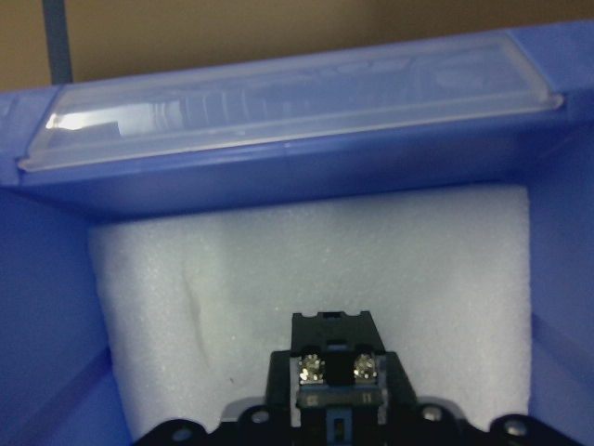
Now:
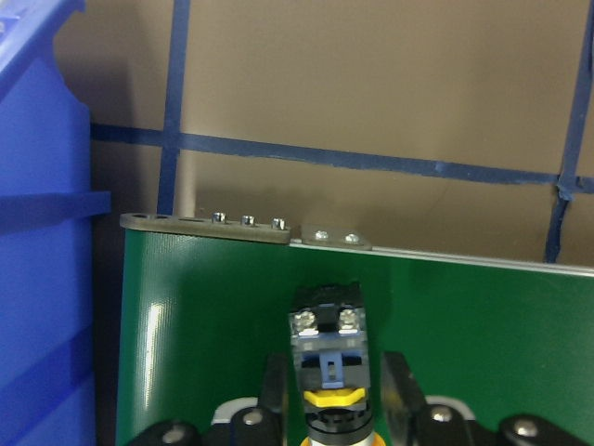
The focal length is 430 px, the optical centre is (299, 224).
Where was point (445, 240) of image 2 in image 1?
out of view
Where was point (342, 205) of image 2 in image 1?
out of view
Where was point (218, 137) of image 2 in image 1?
out of view
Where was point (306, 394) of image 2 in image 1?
moved
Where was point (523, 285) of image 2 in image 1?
out of view
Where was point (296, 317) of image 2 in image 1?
moved
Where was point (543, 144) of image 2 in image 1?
out of view
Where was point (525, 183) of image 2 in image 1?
out of view
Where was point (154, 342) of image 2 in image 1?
out of view
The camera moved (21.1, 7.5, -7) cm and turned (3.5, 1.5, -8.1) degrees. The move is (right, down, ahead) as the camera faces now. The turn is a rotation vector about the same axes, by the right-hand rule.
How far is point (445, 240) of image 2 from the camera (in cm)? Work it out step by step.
Same point in image 1: out of view, so can't triangulate
Depth ~ 27.0 cm
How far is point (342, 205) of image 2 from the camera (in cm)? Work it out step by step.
Same point in image 1: out of view, so can't triangulate
Depth ~ 26.9 cm
